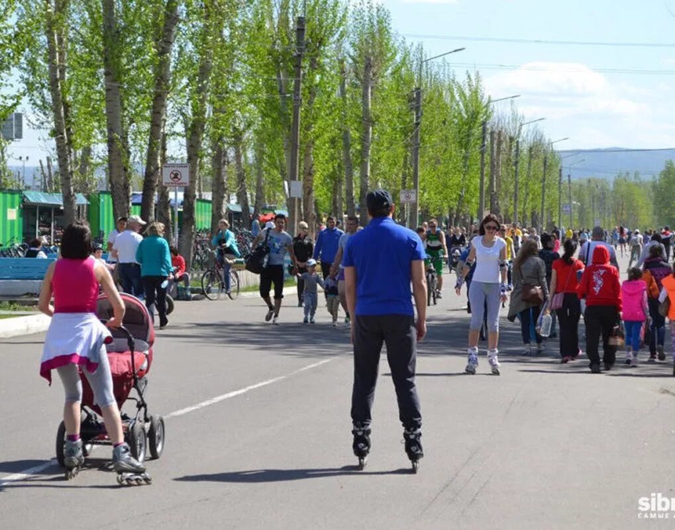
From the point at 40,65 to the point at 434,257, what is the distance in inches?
713

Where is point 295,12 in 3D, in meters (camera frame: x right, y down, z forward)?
(-1.72, -10.25, 55.56)

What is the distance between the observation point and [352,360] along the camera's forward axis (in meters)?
16.7

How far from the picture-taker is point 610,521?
23.9 feet

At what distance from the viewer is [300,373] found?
1509 centimetres

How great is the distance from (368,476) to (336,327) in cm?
1411

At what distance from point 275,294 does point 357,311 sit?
47.4ft

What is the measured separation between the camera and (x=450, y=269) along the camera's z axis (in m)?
52.8

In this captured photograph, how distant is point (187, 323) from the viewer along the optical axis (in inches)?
918

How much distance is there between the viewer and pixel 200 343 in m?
19.1

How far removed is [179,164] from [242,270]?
5.95 meters

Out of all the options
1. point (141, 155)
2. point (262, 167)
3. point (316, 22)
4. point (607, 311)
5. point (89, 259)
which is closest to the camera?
point (89, 259)

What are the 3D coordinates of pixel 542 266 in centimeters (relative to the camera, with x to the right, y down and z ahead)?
(275, 2, 1836)

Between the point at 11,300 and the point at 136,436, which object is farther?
the point at 11,300

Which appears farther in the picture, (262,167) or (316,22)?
(262,167)

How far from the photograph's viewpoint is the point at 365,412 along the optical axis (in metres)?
8.89

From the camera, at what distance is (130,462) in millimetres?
8070

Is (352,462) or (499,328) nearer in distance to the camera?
(352,462)

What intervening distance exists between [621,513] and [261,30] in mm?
46783

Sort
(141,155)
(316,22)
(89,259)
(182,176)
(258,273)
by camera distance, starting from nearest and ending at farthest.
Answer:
(89,259) → (258,273) → (182,176) → (141,155) → (316,22)

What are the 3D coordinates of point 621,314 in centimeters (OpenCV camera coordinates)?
(352, 61, 1697)

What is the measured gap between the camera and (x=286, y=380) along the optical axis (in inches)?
566

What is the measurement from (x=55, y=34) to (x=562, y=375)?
89.6 feet
